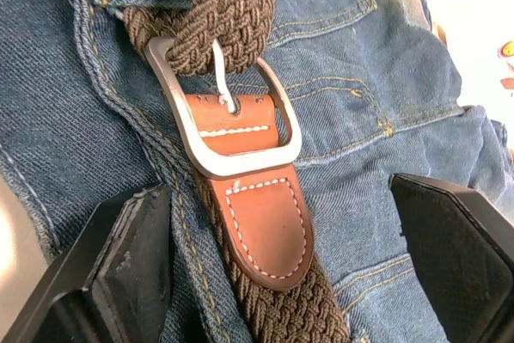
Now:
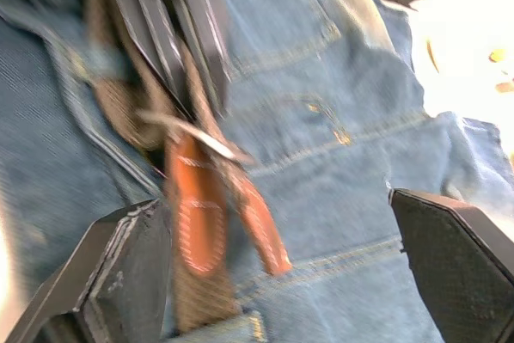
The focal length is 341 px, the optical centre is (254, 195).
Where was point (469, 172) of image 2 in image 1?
[495, 173]
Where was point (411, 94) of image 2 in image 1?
[449, 82]
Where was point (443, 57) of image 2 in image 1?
[459, 47]
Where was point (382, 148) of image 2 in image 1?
[422, 142]
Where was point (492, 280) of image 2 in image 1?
on the gripper
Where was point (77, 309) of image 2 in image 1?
on the gripper
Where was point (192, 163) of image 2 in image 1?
moved
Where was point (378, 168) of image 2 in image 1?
[419, 165]
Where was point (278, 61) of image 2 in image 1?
[320, 33]
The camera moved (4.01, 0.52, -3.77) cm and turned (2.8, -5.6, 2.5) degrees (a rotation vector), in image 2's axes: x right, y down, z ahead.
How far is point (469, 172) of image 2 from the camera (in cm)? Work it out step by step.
Match in image 1: (495, 173)
Lens distortion: small
With the camera's turn undone = (495, 173) rotated by (-2.8, 5.6, -2.5) degrees = (547, 177)
Parallax in x = 547 − 469 = 78 px
Pixels from centre = 547 − 254 = 293 px
Depth = (focal length × move right − pixels from centre × move ahead) / parallax = (341 × 4.01 − 293 × (-3.77)) / 78 = (1367.41 − (-1104.61)) / 78 = 2472.02 / 78 = 31.7 cm
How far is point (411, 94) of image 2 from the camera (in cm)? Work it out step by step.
Match in image 1: (449, 82)
Lens distortion: small
With the camera's turn undone = (449, 82) rotated by (-2.8, 5.6, -2.5) degrees = (487, 84)
Parallax in x = 487 − 411 = 76 px
Pixels from centre = 487 − 254 = 233 px
Depth = (focal length × move right − pixels from centre × move ahead) / parallax = (341 × 4.01 − 233 × (-3.77)) / 76 = (1367.41 − (-878.41)) / 76 = 2245.82 / 76 = 29.6 cm
